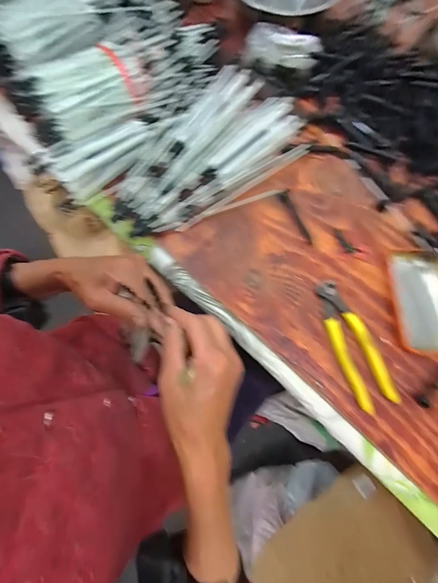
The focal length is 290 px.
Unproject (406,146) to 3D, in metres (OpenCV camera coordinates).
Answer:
(0.305, -0.238, 0.463)

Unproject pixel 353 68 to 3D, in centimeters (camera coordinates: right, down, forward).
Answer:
(23.2, -38.6, 48.1)

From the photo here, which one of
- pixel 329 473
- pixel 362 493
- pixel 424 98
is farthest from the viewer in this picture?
pixel 329 473

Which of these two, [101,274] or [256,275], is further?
[256,275]

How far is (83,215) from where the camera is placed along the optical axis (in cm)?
77.3

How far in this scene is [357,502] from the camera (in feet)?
2.465

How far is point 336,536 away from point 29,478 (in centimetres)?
80.3

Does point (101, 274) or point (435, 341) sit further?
point (435, 341)

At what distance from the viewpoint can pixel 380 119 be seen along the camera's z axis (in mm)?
469

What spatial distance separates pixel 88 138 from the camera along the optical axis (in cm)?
40.4

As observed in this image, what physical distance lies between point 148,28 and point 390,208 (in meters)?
0.463

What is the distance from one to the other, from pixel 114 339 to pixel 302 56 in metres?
0.603

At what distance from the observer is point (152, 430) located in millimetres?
440

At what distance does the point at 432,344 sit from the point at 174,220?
15.52 inches

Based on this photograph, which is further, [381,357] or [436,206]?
[436,206]

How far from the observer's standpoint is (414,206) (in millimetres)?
458

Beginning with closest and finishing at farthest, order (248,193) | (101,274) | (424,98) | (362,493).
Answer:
(101,274), (248,193), (424,98), (362,493)

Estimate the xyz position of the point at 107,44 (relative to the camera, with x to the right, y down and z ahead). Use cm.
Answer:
(-17.2, -38.3, 42.2)

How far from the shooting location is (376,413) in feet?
1.231

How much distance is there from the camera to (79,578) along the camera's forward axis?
190 millimetres

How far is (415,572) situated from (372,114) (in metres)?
0.946

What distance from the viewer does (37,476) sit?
19.7 centimetres

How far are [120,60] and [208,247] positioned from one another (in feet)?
1.000
